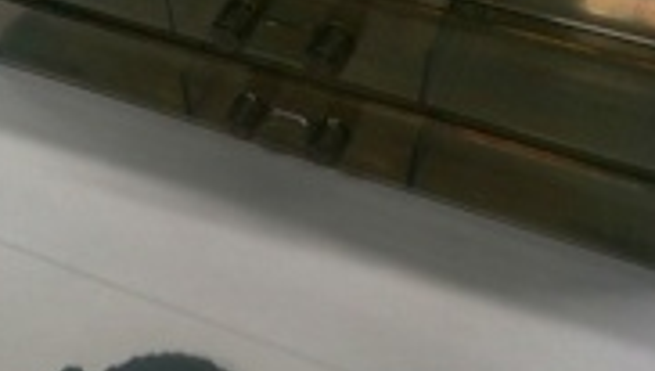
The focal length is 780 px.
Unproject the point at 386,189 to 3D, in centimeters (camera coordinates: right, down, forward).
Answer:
(1.7, 0.1, 23.1)

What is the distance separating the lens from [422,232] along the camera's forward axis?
0.728 ft

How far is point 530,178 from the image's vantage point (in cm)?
20.7

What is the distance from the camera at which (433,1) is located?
0.177 meters

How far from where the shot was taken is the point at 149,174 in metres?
0.232

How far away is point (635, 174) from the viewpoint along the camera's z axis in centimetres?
19.3

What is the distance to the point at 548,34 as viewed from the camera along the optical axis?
17.3 centimetres

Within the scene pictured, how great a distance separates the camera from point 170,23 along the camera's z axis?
0.213m

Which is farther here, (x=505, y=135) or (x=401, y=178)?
(x=401, y=178)

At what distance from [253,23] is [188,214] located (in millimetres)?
60

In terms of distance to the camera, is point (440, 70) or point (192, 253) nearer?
point (440, 70)

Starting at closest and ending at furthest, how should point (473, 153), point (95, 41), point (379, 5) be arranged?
point (379, 5), point (473, 153), point (95, 41)

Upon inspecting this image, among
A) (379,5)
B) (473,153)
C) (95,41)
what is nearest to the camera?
(379,5)

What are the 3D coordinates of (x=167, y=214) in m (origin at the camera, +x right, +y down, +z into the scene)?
(-0.047, 0.008, 0.224)

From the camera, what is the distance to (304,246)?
0.716 ft

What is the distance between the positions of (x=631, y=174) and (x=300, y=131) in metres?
0.088

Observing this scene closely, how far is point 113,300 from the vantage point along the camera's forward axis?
0.206 meters

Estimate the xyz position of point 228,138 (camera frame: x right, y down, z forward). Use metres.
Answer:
(-0.031, -0.014, 0.242)

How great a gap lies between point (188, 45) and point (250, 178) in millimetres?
43

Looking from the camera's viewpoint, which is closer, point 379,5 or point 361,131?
point 379,5

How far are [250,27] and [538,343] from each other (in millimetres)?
109

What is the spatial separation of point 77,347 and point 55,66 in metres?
0.098

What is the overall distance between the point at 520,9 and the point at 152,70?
0.361ft
